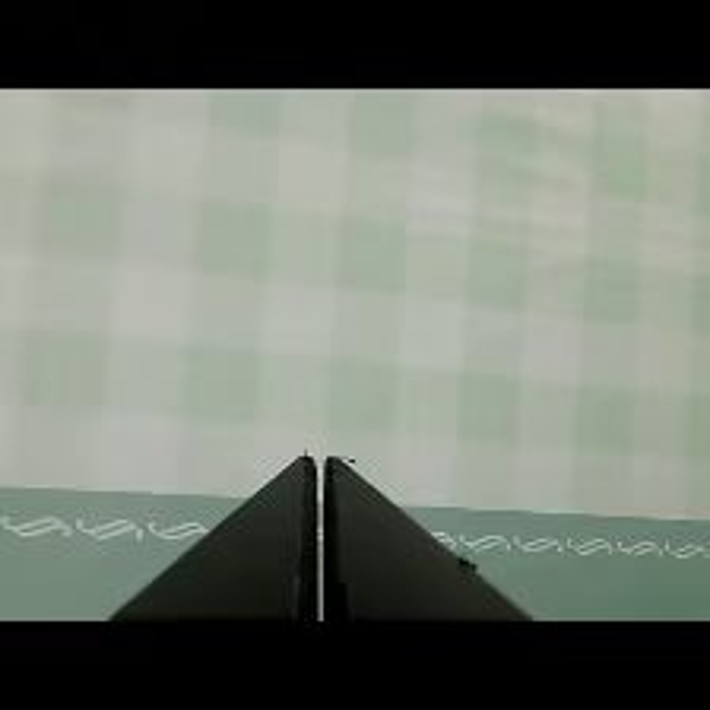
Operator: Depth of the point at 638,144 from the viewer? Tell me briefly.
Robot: Close to 48.2 cm.
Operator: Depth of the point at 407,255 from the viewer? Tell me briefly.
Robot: Close to 43.4 cm.
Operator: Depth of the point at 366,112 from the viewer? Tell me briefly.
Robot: Close to 43.3 cm.
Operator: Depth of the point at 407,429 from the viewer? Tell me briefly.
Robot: Close to 42.7 cm.
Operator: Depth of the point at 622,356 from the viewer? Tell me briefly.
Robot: Close to 46.9 cm.
